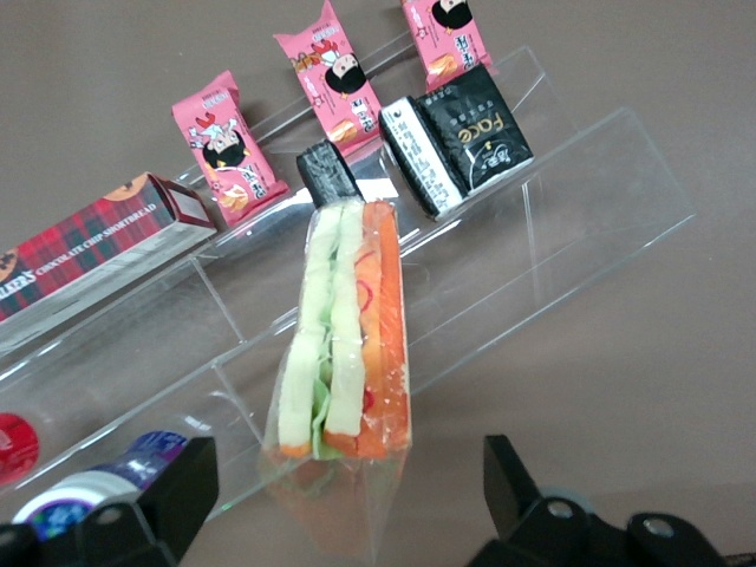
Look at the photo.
how much sideways and how much vertical for the gripper to target the sandwich at (349, 343)
(in cm) Digits only. Positive means right and up.
=> -0.5, 2.4
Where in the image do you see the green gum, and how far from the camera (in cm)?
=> no green gum in this image
